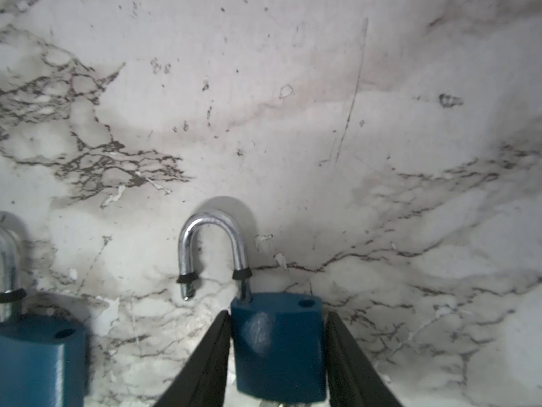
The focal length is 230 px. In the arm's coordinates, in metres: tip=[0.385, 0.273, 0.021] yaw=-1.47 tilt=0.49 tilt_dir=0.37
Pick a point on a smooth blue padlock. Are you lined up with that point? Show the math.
Smooth blue padlock: pixel (279, 345)
Going straight down, the gripper lands at: (278, 325)
Gap right in the picture ≈ 0.002 m
Gap up in the picture ≈ -0.002 m
Picture right, in the arm's axes = (cos(yaw), sin(yaw)) = (cos(-1.47), sin(-1.47)) = (0.101, -0.995)
Picture up, in the arm's axes = (-sin(yaw), cos(yaw)) = (0.995, 0.101)
Move = gap right × picture right + gap up × picture up = 0.002 × (0.101, -0.995) + (-0.002) × (0.995, 0.101) = (-0.002, -0.002) m
New position = tip + move = (0.385, 0.273) + (-0.002, -0.002) = (0.383, 0.271) m
Distance to move = √((-0.002)² + (-0.002)²) = 0.003 m
Lined up (within 0.02 m)? 0.003 < 0.02, so yes
